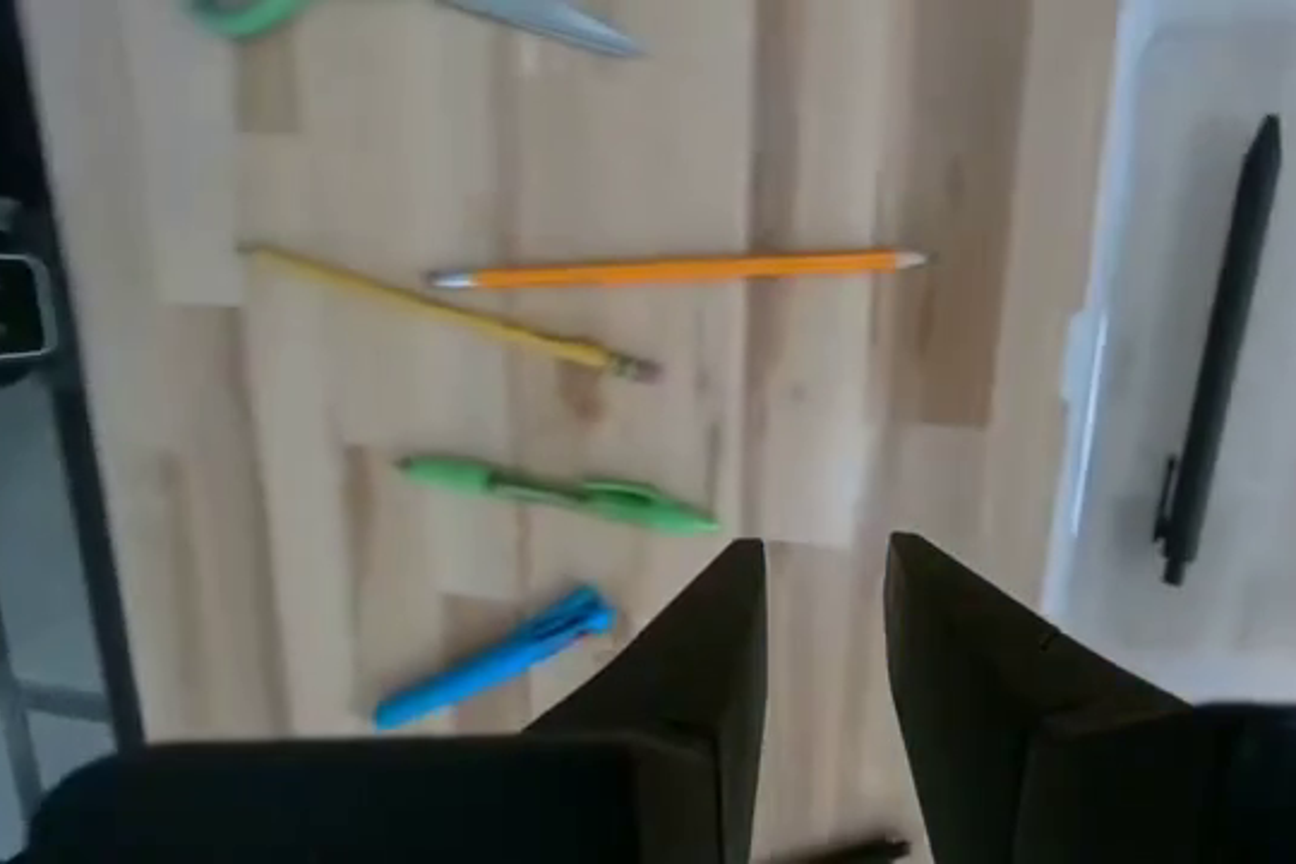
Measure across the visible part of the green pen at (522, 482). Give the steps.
Real span: about 13.2 cm
Opposite edges: (405, 459), (716, 521)
Span in the image = sqrt((716 - 405)^2 + (521 - 459)^2) = 317 px
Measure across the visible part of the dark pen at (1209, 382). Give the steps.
Real span: about 14.6 cm
Opposite edges: (1166, 581), (1268, 117)
Span in the image = sqrt((1268 - 1166)^2 + (581 - 117)^2) = 475 px
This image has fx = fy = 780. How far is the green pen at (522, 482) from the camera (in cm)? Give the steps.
Depth = focal length * real span / span in the image = 780 * 13.2 / 317 = 32.5 cm
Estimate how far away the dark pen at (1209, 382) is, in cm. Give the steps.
Depth = focal length * real span / span in the image = 780 * 14.6 / 475 = 24.0 cm
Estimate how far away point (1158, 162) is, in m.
0.236
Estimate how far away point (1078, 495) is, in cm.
26.4
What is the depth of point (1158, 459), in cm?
25.6
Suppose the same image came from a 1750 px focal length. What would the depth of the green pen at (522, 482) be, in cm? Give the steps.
Depth = focal length * real span / span in the image = 1750 * 13.2 / 317 = 72.9 cm
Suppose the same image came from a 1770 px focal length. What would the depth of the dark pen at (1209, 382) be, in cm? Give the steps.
Depth = focal length * real span / span in the image = 1770 * 14.6 / 475 = 54.4 cm
